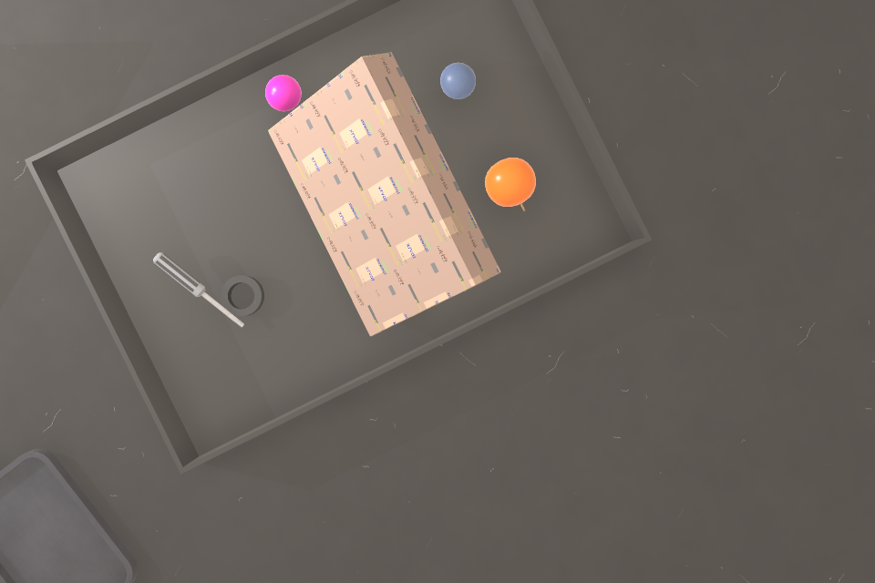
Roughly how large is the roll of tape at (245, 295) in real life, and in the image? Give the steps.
Real size: about 5.1 cm
Endpoints: (221, 295), (263, 295)
Size in the image = 263 - 221 = 42 px
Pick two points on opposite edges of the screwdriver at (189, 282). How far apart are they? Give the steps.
Real size: about 12.9 cm
Endpoints: (156, 256), (243, 325)
Size in the image = sqrt((243 - 156)^2 + (325 - 256)^2) = 111 px
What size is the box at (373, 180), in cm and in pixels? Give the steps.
Real size: about 27.0 cm
Endpoints: (326, 84), (435, 304)
Size in the image = sqrt((435 - 326)^2 + (304 - 84)^2) = 246 px
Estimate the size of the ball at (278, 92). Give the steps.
Real size: about 4.1 cm
Endpoints: (265, 92), (301, 92)
Size in the image = 301 - 265 = 36 px
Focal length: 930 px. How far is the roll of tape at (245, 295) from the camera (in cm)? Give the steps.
Distance = focal length * real size / size in the image = 930 * 5.1 / 42 = 112.9 cm
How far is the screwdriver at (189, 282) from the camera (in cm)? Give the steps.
Distance = focal length * real size / size in the image = 930 * 12.9 / 111 = 108.1 cm
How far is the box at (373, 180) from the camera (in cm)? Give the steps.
Distance = focal length * real size / size in the image = 930 * 27.0 / 246 = 102.1 cm
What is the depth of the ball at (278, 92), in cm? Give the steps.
Distance = focal length * real size / size in the image = 930 * 4.1 / 36 = 105.9 cm
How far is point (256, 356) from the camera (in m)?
1.134
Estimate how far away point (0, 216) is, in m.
1.137
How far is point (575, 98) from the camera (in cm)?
106.6
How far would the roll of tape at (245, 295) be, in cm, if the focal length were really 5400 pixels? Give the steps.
Distance = focal length * real size / size in the image = 5400 * 5.1 / 42 = 655.7 cm
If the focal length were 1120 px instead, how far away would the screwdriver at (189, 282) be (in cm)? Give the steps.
Distance = focal length * real size / size in the image = 1120 * 12.9 / 111 = 130.2 cm
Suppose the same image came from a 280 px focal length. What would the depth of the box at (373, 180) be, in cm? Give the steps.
Distance = focal length * real size / size in the image = 280 * 27.0 / 246 = 30.7 cm
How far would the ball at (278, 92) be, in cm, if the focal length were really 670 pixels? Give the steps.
Distance = focal length * real size / size in the image = 670 * 4.1 / 36 = 76.3 cm
